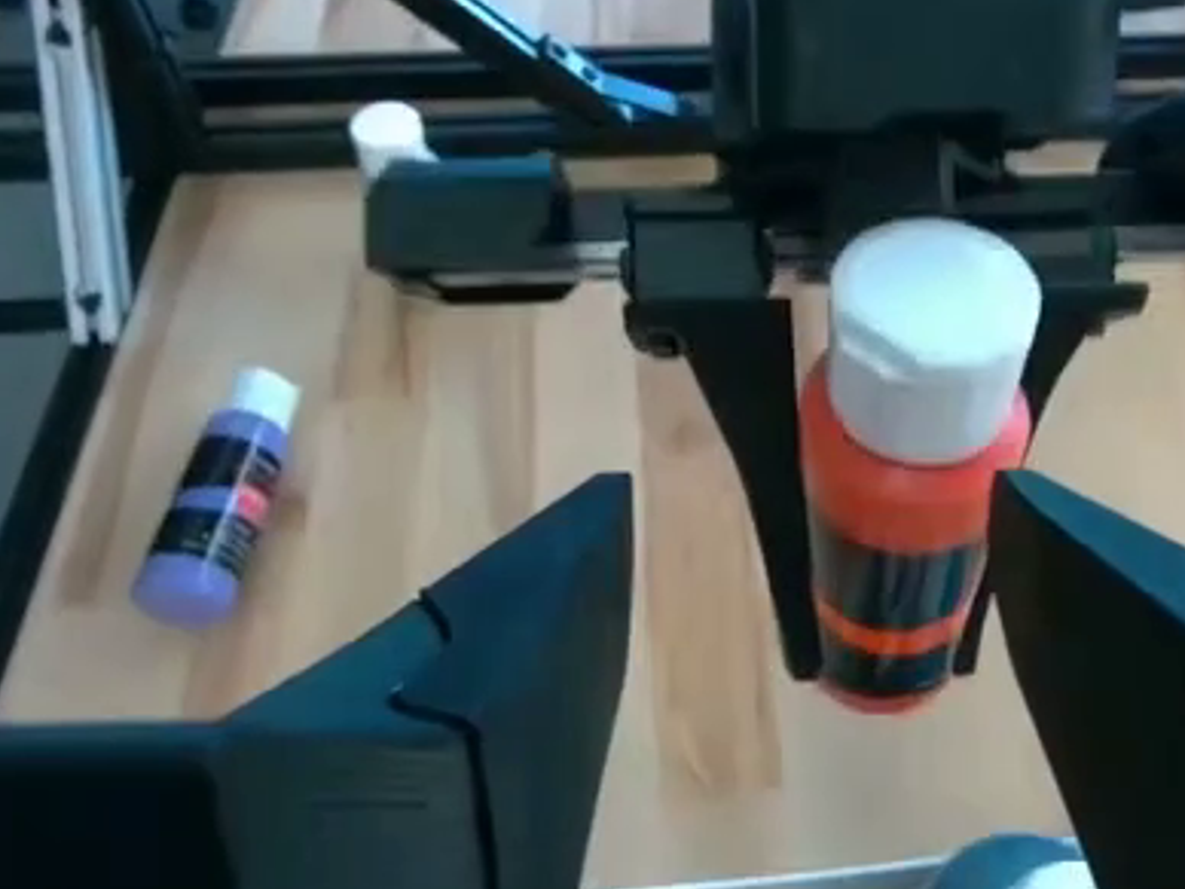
If the orange paint bottle at (911,395) were nudged slightly rightward in the image, would it get farther sideways from the purple bottle at (184,585)?
Yes
In standard image pixel coordinates, would the check x(the purple bottle at (184,585)) < x(the orange paint bottle at (911,395)) pass?
Yes
A time-of-flight sensor at the camera times light round trips. Which gives the shorter round trip: the orange paint bottle at (911,395) or the purple bottle at (184,585)?
The orange paint bottle
